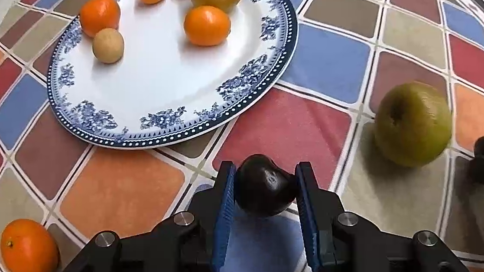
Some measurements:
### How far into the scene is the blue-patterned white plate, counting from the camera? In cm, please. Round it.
17 cm

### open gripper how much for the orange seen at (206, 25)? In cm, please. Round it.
3 cm

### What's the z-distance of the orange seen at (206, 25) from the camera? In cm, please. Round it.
18 cm

